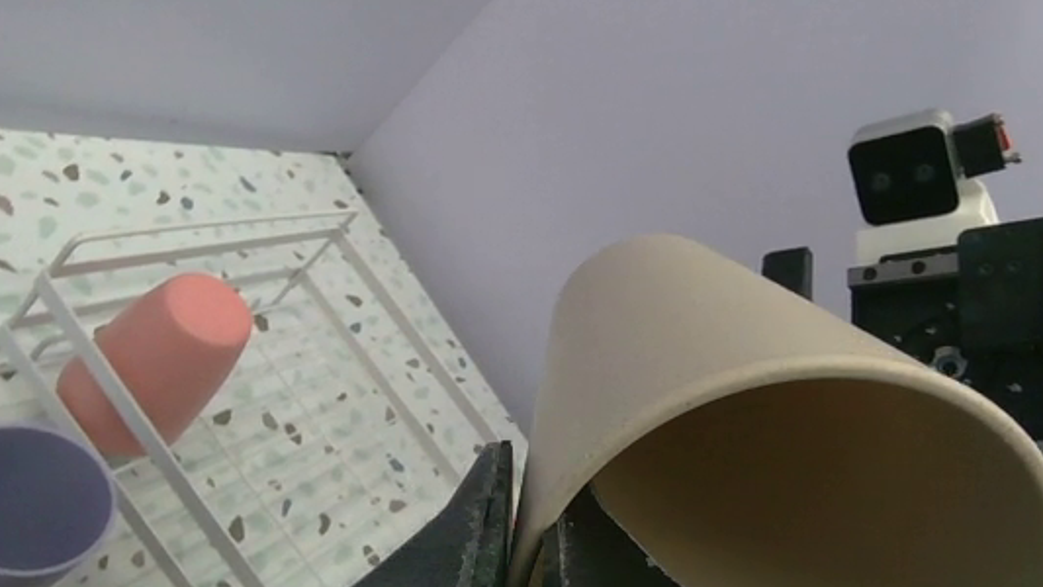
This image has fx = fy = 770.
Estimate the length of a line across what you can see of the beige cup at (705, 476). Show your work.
Actual size: about 7.1 cm
Endpoints: (519, 506), (1018, 426)
Size in the image = sqrt((1018 - 519)^2 + (506 - 426)^2) = 505 px
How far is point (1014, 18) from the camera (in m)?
0.68
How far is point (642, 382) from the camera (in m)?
0.11
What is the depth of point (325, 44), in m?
0.77
